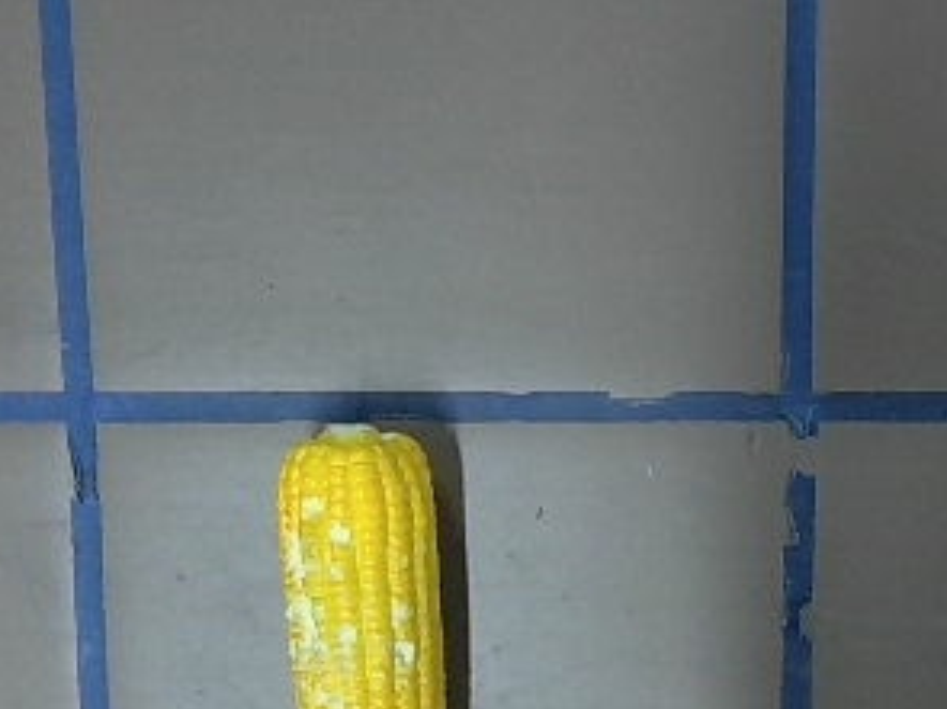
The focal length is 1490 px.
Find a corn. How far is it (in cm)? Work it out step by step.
Pixel: (354, 482)
Opposite edges: (297, 706), (445, 697)
Apparent span = √((445 - 297)² + (706 - 697)²) = 148 px
Actual span ≈ 4.5 cm
Depth = focal length × actual span / apparent span = 1490 × 4.5 / 148 = 45.3 cm
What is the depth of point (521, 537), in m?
0.497
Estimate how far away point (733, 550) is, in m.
0.496
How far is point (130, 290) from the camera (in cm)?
48.7
